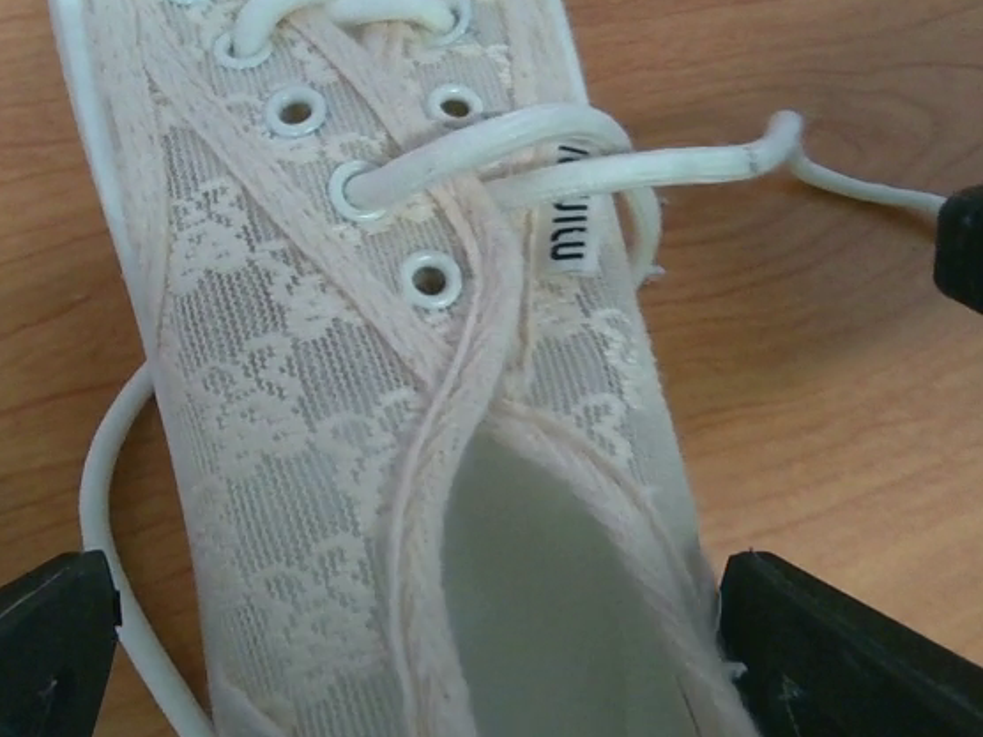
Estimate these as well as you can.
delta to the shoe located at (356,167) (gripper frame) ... left 0.3 in, up 2.1 in, forward 1.0 in
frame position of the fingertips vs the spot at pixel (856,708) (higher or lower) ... higher
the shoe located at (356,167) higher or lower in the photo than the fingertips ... higher
